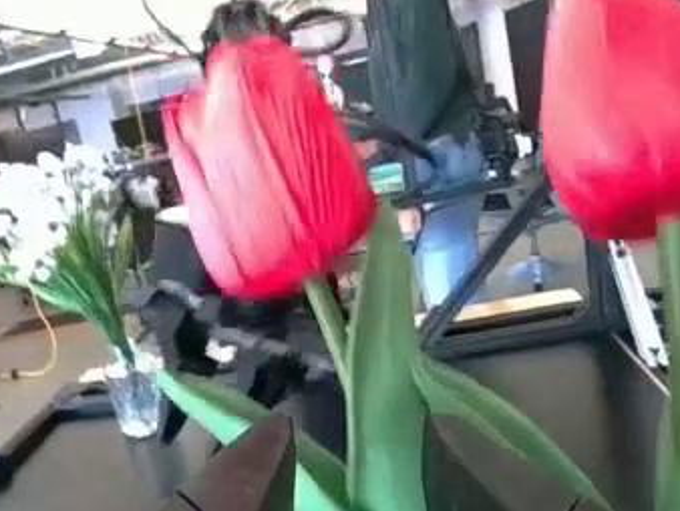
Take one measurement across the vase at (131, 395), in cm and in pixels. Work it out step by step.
Actual span ≈ 11.4 cm
Endpoints: (130, 437), (134, 345)
Span in pixels = √((134 - 130)² + (437 - 345)²) = 92 px
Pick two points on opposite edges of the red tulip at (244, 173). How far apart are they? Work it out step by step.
Actual span ≈ 3.0 cm
Endpoints: (187, 202), (340, 126)
Span in pixels = √((340 - 187)² + (202 - 126)²) = 171 px
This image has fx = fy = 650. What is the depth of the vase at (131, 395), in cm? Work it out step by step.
Distance = focal length × actual span / span in pixels = 650 × 11.4 / 92 = 80.5 cm
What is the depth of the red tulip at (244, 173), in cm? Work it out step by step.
Distance = focal length × actual span / span in pixels = 650 × 3.0 / 171 = 11.4 cm
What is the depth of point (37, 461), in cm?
77.8
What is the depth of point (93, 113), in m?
4.888
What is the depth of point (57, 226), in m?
0.629
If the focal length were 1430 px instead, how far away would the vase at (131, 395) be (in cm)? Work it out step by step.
Distance = focal length × actual span / span in pixels = 1430 × 11.4 / 92 = 177.2 cm
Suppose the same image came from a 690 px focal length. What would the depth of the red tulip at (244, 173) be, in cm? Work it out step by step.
Distance = focal length × actual span / span in pixels = 690 × 3.0 / 171 = 12.1 cm
